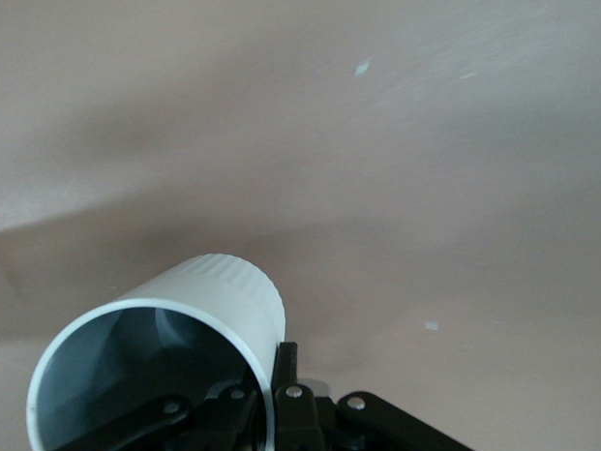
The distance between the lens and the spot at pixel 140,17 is 246 millimetres.
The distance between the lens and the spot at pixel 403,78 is 246 millimetres.
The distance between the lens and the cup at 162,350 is 204 millimetres.
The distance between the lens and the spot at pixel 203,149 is 259 millimetres.
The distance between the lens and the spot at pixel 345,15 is 241 millimetres.
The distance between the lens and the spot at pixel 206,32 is 245 millimetres.
